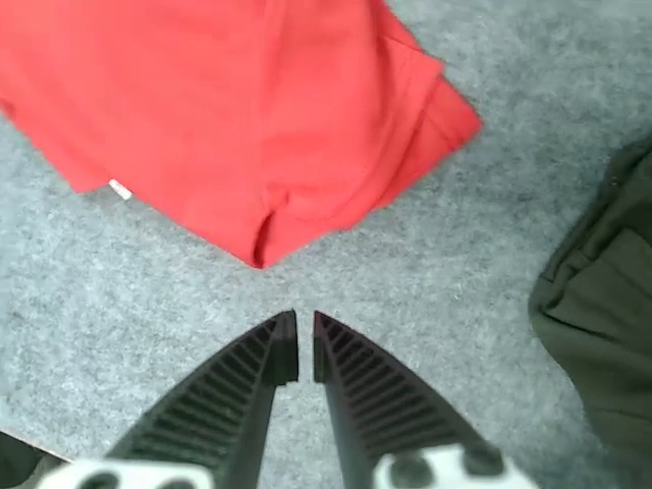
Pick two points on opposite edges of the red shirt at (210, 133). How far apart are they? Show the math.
Real size: about 24.1 cm
Opposite edges: (25, 133), (474, 133)
Apparent size = 474 - 25 = 449 px
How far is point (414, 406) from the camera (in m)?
0.093
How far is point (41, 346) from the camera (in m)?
0.280
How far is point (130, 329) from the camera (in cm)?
27.2
